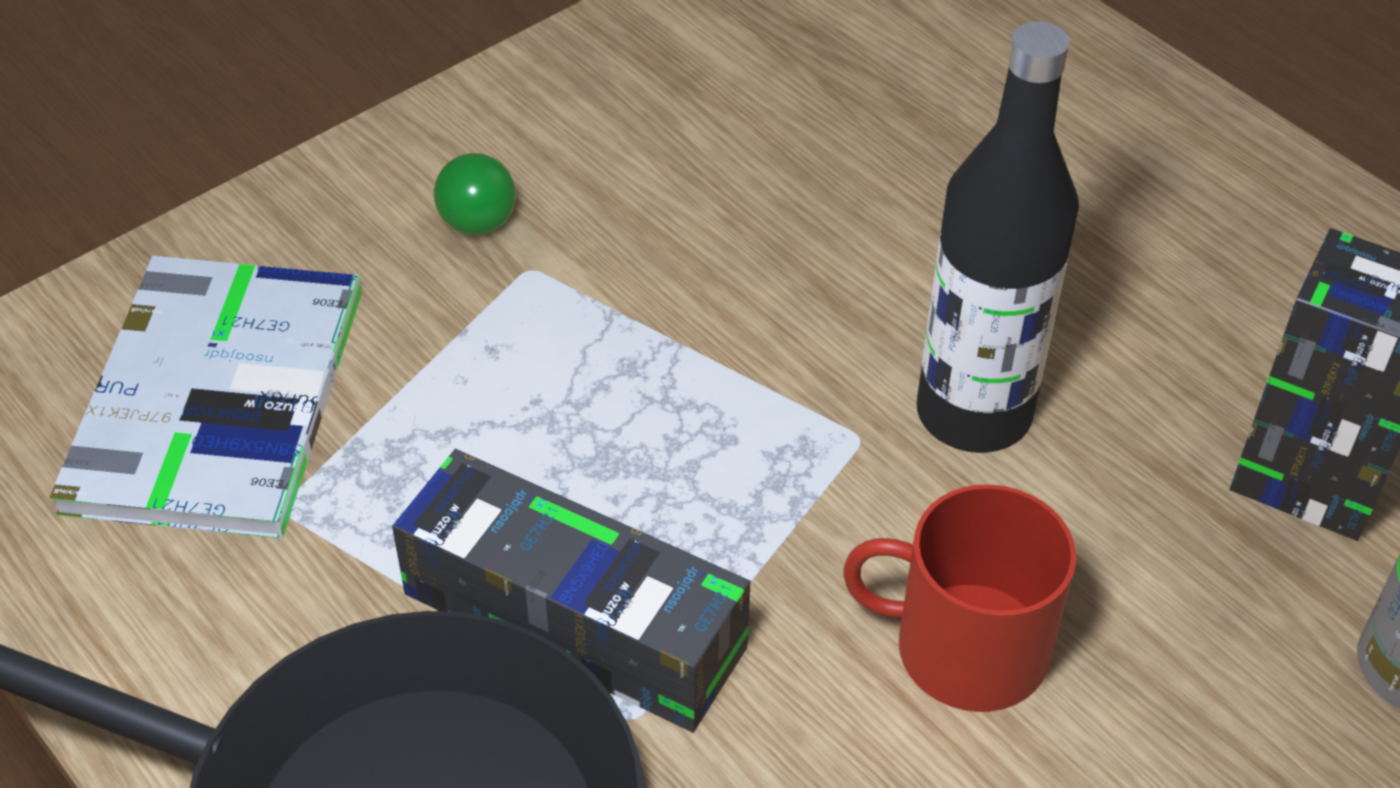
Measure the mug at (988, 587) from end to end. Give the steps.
True size ≈ 12.1 cm
Endpoints: (900, 652), (1068, 530)
Size in the image = √((1068 - 900)² + (652 - 530)²) = 208 px
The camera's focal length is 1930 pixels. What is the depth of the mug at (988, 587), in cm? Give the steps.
Distance = focal length × true size / size in the image = 1930 × 12.1 / 208 = 112.3 cm
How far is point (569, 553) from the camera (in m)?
1.088
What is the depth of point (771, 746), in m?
1.087
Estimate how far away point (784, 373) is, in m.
1.270
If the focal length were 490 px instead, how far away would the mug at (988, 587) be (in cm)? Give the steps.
Distance = focal length × true size / size in the image = 490 × 12.1 / 208 = 28.5 cm
